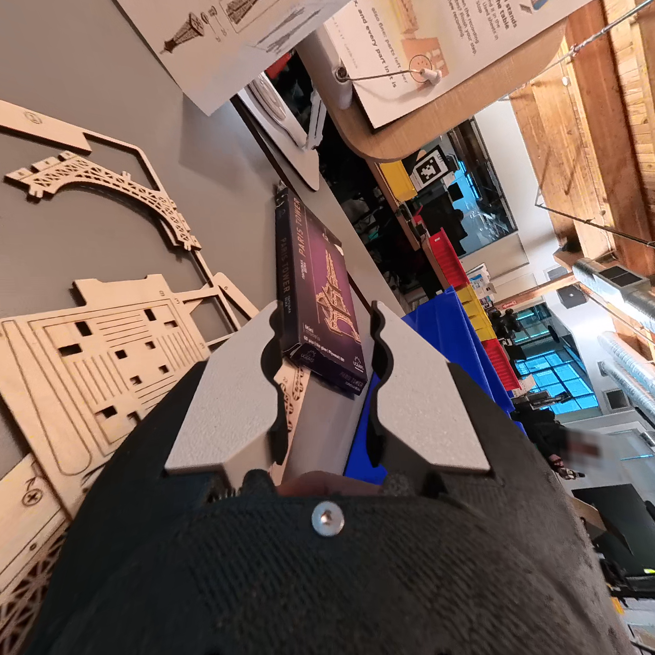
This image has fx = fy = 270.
distance from camera to the dark model box @ (319, 294)? Answer in cm. Digits only.
22.3

Identify whichever of point (454, 28) and point (436, 186) lies farther from the camera.
point (436, 186)

What distance separates point (188, 24) from the camera? Answer in cm. Digits only.
19.9

I want to know how far point (554, 133) is from the camera. Answer in cm. Digits only.
484.5

What is the distance between the camera and point (400, 63)? Answer in cm. Digits only.
24.1

Does point (394, 127) lie beyond 41 cm of the camera?
Nope.

What depth would a depth sensor at the camera report for point (477, 2)? Answer in cm. Digits only.
24.1

